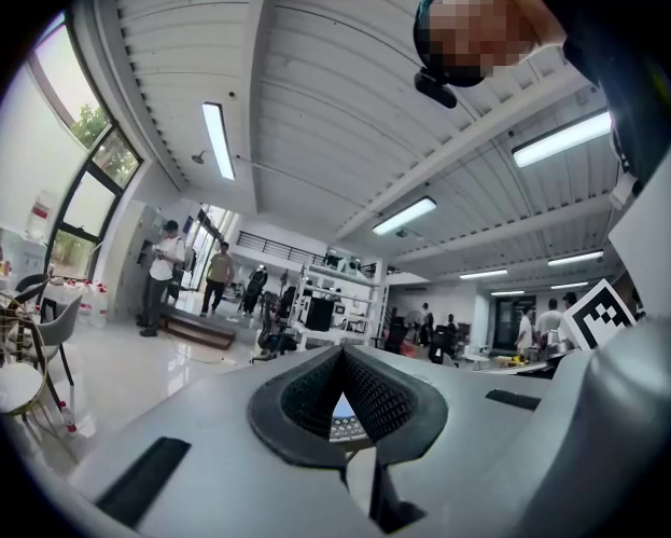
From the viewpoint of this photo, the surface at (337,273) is 3.23 m away.
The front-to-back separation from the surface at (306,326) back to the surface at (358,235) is 1.49 m.
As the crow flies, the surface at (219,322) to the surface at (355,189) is 3.47 m.
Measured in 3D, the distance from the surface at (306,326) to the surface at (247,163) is 2.37 m.
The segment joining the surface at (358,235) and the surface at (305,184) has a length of 1.75 m.
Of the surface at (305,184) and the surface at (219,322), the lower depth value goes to the surface at (305,184).
